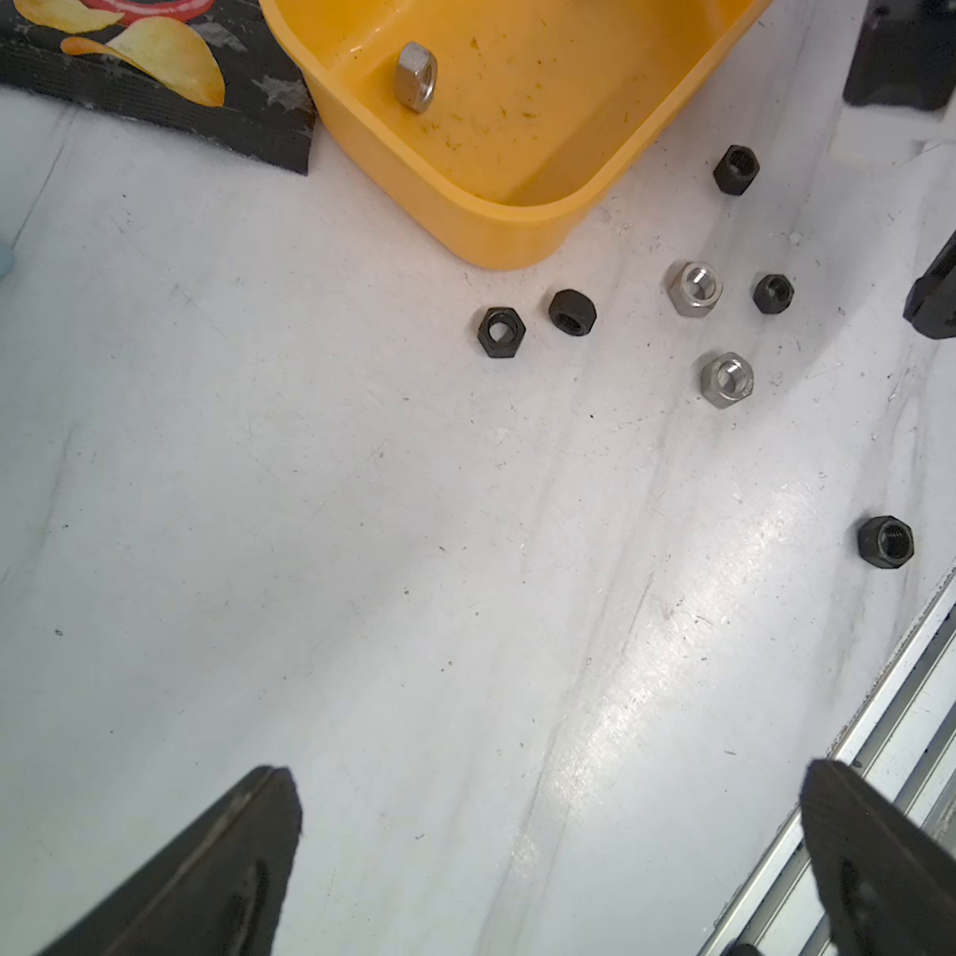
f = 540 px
> The silver nut: left or right of the hand? Reply in plain English.
For the silver nut, it's left.
> How far off is the silver nut from whoever took this picture? A rough figure will do. Reply in plain English.
Roughly 25 cm from the viewpoint.
> Should the gripper go up or down in the onboard camera view so it's aimed squarely at the silver nut? Reply in plain English.
That's a move up.
